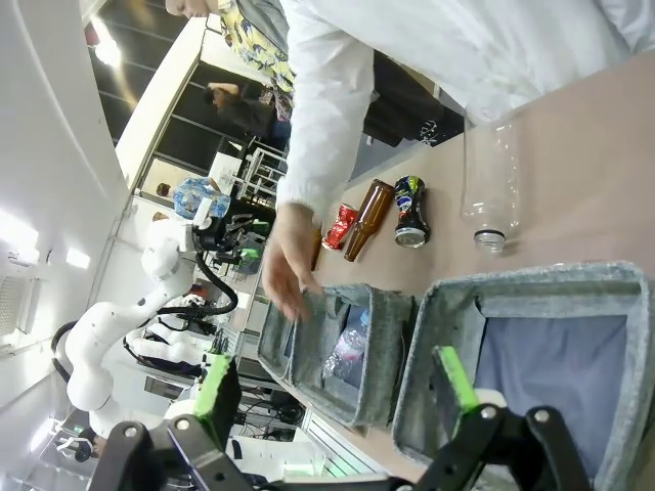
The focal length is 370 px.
Is the spot at pixel column 280, row 353 farther from the camera than the Can basket at column 532, row 281?
=> yes
Who is nearer to the camera, the spot at pixel column 492, row 341 or the spot at pixel column 573, row 299?
=> the spot at pixel column 573, row 299
Who's farther from the camera here, the spot at pixel column 466, row 320 or the spot at pixel column 166, row 125?
=> the spot at pixel column 166, row 125
Can you tell how far the spot at pixel column 410, row 25 is from the camera? I need it in inches.
=> 17.3 in
Measure the Can basket at column 532, row 281 to the spot at pixel column 166, row 125, straight line. I need it in inches.
=> 232.8 in
Depth estimate for the spot at pixel column 213, row 130, please. I need it in inches.
=> 212.4 in
